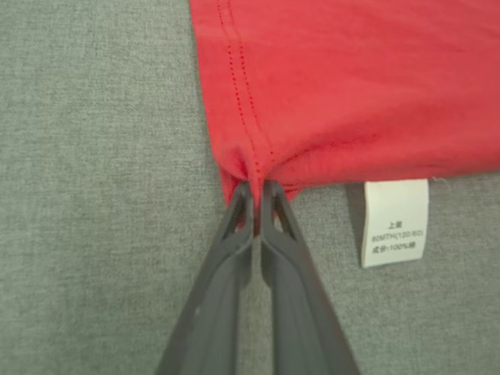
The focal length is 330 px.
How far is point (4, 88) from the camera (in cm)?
11.4
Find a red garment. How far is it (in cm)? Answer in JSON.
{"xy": [422, 51], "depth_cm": 15.4}
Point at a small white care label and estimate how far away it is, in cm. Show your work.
Location: (395, 198)
Edge pixels: (393, 262), (397, 181)
Apparent size = √((397 - 393)² + (262 - 181)²) = 81 px
True size ≈ 3.0 cm
Distance = focal length · true size / apparent size = 330 · 3.0 / 81 = 12.2 cm
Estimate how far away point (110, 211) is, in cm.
10.5
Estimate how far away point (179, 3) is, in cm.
14.2
